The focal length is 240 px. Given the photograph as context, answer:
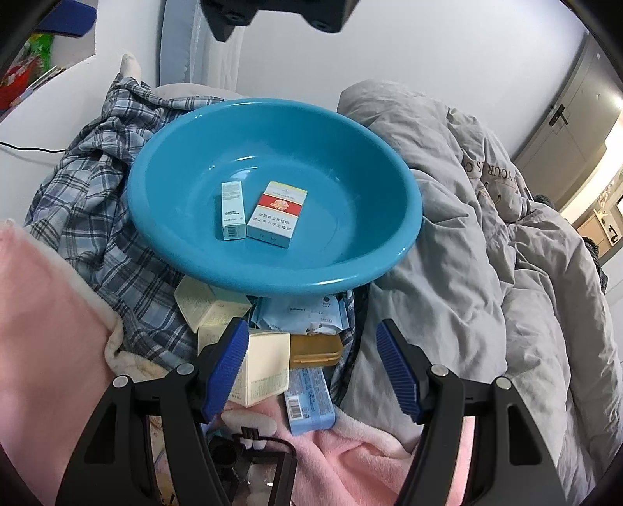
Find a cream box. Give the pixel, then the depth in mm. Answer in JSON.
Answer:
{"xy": [265, 366], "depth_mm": 169}

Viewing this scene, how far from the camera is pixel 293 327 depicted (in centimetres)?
21.5

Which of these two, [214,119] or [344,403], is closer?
[344,403]

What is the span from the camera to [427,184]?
272mm

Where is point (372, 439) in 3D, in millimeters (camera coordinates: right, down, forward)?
(52, 149, 152)

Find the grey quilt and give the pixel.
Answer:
(487, 234)

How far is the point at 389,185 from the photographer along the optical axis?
0.30m

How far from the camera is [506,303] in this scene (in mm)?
279

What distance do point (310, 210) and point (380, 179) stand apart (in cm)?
11.0

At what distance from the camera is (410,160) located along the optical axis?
31.0cm

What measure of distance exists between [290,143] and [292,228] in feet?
0.60

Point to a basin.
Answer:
(164, 218)

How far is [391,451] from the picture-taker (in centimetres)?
13.8

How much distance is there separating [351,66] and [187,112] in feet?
3.58

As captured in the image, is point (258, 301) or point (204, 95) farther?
point (204, 95)

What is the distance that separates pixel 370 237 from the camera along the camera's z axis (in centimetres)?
28.5

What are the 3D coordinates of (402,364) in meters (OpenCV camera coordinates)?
(0.035, 0.040, 0.081)

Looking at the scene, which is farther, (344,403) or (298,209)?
(298,209)

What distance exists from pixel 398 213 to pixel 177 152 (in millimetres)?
290

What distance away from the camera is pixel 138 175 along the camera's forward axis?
187 mm
